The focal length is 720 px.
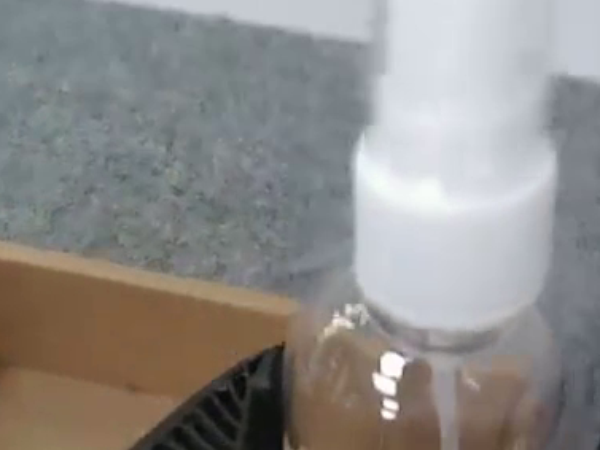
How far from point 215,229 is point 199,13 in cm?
13.9

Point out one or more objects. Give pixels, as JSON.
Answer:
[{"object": "white spray cap", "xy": [448, 307]}]

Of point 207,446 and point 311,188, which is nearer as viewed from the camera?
point 207,446

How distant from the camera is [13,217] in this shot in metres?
0.256

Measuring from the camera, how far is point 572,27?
0.278 m

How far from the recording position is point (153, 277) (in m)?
0.167

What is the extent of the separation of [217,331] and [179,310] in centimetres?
1.0

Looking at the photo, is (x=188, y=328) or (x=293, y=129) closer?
(x=188, y=328)

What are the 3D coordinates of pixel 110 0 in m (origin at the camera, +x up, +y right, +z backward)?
(0.106, -0.089, -0.353)

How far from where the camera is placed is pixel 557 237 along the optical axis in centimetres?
23.0

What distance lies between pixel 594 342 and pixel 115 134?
188 millimetres

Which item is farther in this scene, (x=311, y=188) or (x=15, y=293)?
(x=311, y=188)

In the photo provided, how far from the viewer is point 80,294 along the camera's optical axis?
0.175m

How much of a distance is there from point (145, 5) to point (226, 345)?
0.736 feet

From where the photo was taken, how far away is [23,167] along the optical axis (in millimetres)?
273

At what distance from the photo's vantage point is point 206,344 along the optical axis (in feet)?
0.579

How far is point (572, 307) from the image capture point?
0.211 m

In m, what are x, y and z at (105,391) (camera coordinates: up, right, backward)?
(-0.046, -0.053, -0.206)
